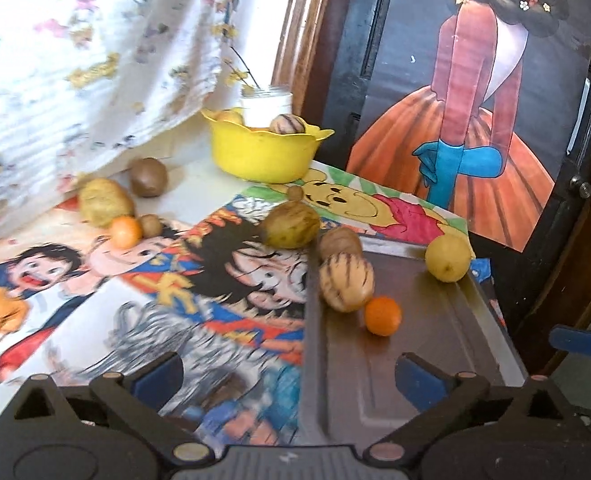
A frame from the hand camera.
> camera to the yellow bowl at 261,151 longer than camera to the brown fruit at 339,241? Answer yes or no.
Yes.
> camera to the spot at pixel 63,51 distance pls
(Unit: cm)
About 20.5 cm.
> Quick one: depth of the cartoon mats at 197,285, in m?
About 0.278 m.
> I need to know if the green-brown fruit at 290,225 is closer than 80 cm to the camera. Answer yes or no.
Yes.
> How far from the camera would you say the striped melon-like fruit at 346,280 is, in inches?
About 10.6 in.
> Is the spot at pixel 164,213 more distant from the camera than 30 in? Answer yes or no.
No.
